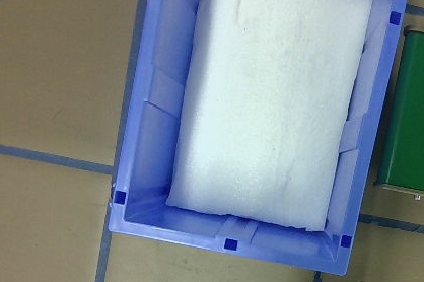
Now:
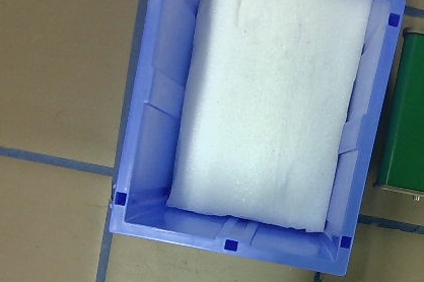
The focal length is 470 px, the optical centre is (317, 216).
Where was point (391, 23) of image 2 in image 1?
[392, 22]
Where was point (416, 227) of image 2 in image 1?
[416, 227]
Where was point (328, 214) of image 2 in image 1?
[328, 213]
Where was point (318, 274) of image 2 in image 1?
[318, 273]
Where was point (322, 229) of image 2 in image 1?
[322, 228]
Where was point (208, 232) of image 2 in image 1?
[208, 231]
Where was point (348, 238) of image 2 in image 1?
[348, 238]
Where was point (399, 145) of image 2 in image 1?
[399, 144]
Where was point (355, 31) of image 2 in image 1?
[356, 30]
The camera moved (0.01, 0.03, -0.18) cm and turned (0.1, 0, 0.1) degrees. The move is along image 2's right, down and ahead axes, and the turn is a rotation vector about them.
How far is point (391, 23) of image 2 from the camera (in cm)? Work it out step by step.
Same point in image 1: (392, 22)
Lens distortion: small
Corrected for the turn = (392, 22) rotated by (-0.1, 0, -0.1) degrees = (392, 23)
Parallax in x = 392 - 391 = 1 px, too small to triangulate
Depth ≈ 38.8 cm
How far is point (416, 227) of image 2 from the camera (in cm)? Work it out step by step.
Same point in image 1: (416, 227)
Lens distortion: small
Corrected for the turn = (416, 227) rotated by (-0.1, 0, -0.1) degrees = (416, 228)
Parallax in y = 228 - 227 = 1 px, too small to triangulate
Depth ≈ 55.0 cm
